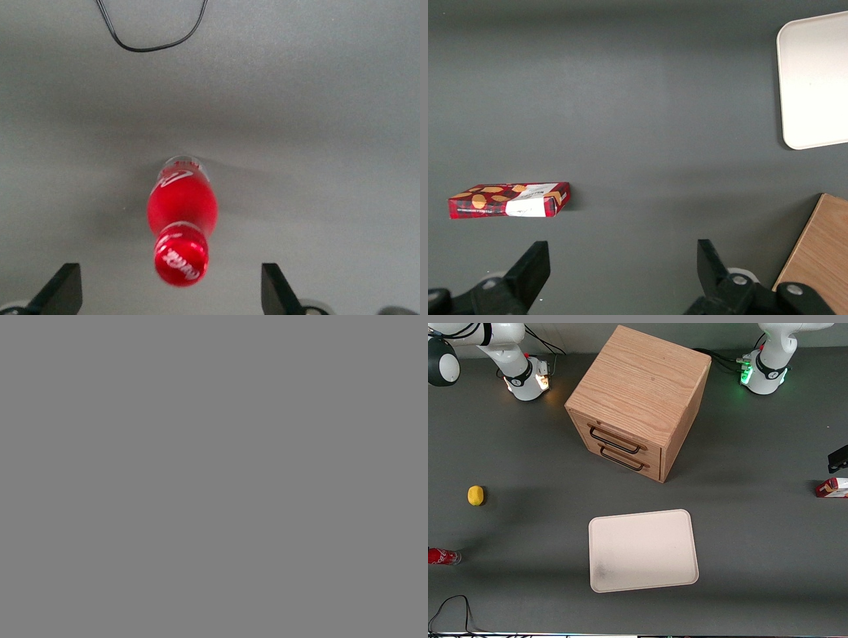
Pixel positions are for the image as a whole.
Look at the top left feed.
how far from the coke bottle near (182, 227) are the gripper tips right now 0.022 metres.
